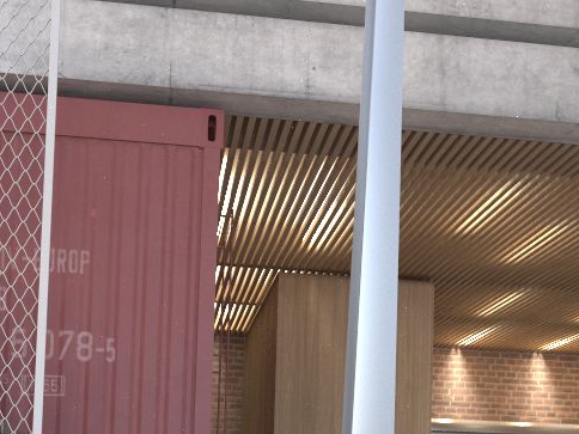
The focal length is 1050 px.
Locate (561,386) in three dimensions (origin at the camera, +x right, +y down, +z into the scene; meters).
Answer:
(3.69, 2.25, 14.02)

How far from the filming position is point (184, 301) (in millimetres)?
5816

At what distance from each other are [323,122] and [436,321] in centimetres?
631

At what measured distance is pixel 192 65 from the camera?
19.9ft

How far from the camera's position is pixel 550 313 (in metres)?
11.6

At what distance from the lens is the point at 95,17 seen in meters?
6.06

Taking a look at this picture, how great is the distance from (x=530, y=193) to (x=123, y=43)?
10.2 ft

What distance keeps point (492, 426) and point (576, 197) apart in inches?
241

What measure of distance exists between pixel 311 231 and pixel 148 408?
10.9 feet

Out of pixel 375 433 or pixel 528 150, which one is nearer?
pixel 375 433

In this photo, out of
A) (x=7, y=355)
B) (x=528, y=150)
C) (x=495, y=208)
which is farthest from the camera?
(x=495, y=208)

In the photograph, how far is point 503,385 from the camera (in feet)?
45.7

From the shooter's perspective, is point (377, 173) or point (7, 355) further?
point (7, 355)

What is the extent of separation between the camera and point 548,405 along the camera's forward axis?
13921 millimetres

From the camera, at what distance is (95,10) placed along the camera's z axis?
6.07 m

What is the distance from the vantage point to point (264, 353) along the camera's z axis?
10.9 metres

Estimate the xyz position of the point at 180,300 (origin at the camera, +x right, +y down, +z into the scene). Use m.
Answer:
(-0.60, 0.45, 5.81)

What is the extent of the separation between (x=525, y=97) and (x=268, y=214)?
2.59 m

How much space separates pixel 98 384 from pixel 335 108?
205 cm

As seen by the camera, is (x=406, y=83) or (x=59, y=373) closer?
(x=59, y=373)

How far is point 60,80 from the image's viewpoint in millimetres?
5982

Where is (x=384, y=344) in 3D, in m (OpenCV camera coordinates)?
(0.17, 0.22, 1.85)

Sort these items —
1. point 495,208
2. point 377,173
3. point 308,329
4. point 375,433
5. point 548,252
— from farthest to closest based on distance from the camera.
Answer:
point 308,329, point 548,252, point 495,208, point 377,173, point 375,433
